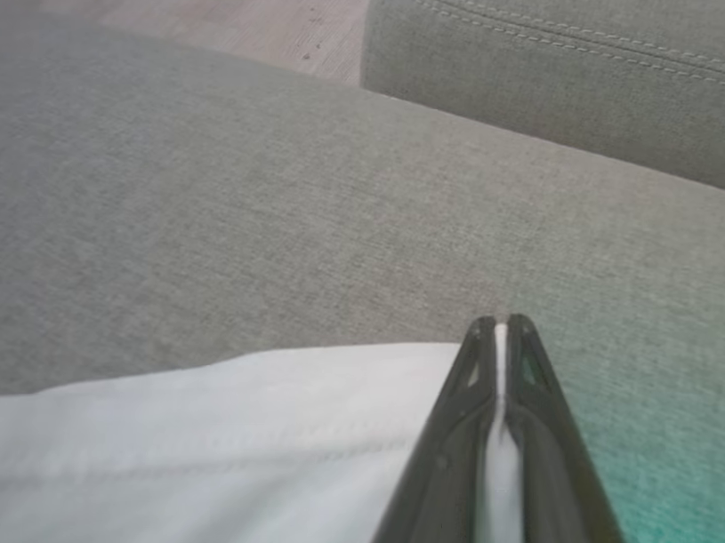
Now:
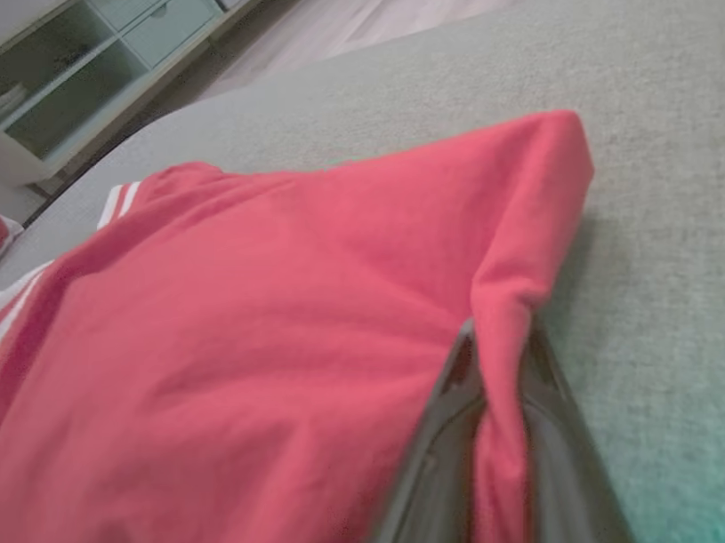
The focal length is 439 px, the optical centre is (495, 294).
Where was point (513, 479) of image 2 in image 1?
moved
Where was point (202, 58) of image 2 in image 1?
out of view
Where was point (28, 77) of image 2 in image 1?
out of view
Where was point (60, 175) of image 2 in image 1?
out of view
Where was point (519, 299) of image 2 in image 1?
moved
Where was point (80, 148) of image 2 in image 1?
out of view
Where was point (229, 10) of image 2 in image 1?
out of view
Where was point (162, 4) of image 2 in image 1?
out of view
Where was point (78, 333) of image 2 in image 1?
out of view
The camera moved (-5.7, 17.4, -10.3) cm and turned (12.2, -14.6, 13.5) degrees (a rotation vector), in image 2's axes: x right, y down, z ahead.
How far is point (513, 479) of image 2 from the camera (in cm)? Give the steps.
Same point in image 1: it moved, so can't triangulate
Depth ~ 7.0 cm
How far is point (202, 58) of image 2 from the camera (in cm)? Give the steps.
Same point in image 1: out of view, so can't triangulate
Depth ~ 193.3 cm
